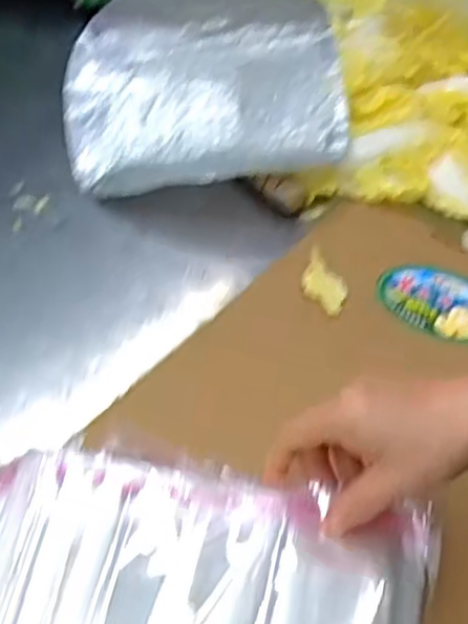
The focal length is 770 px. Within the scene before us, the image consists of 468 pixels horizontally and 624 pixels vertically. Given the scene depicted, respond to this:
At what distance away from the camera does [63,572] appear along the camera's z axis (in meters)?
0.410

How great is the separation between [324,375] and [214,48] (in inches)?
13.35

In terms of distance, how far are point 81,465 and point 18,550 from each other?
0.059 meters

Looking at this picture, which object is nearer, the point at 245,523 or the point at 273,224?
the point at 245,523

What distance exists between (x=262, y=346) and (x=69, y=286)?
0.163m

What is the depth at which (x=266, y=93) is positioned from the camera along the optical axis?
0.709m

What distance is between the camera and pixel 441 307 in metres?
0.603

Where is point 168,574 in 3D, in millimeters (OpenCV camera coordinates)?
(-35, 141, 418)

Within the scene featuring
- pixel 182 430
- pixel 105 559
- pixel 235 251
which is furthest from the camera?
pixel 235 251

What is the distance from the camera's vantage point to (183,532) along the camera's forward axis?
1.419ft

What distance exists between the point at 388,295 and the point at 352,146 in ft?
0.519

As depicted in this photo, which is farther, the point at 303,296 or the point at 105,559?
the point at 303,296

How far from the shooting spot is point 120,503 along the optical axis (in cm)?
44.1

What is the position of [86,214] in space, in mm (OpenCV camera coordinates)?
(-127, -84, 661)

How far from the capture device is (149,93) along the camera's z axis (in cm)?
72.5

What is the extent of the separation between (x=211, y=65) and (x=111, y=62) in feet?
0.332

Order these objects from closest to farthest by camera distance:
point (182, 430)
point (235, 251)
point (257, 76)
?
point (182, 430)
point (235, 251)
point (257, 76)

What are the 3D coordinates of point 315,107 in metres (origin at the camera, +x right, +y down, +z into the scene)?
(0.075, -0.189, 0.702)

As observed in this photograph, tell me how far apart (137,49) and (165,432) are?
0.384 metres

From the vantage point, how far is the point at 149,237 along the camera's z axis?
645 mm

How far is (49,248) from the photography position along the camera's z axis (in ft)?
2.096

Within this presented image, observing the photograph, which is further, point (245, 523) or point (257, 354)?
point (257, 354)

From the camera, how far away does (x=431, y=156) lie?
693 mm
